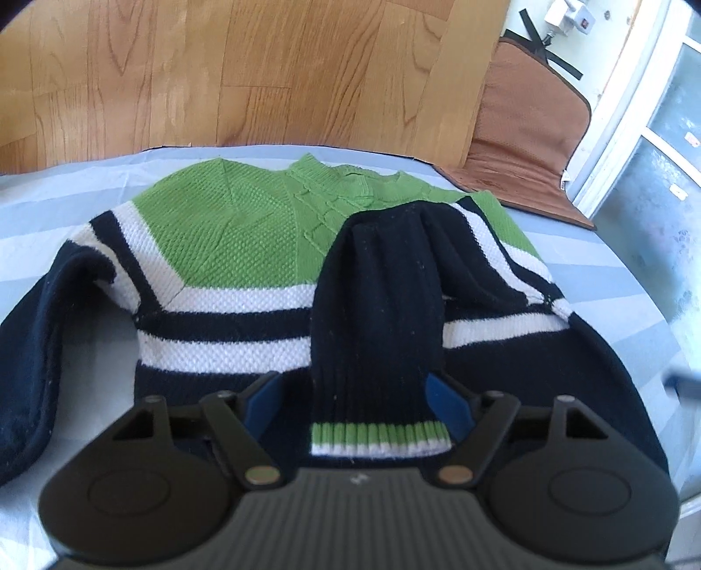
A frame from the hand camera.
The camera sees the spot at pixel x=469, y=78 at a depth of 366 millimeters.
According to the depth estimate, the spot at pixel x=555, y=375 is 196 millimeters from the camera.
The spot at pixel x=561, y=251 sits 368 millimeters from the camera.
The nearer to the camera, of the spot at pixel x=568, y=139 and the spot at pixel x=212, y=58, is the spot at pixel x=212, y=58.
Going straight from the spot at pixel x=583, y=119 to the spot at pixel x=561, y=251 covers 382 millimeters.
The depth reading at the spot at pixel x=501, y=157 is 487 millimeters.
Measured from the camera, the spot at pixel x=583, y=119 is 478 millimeters away.
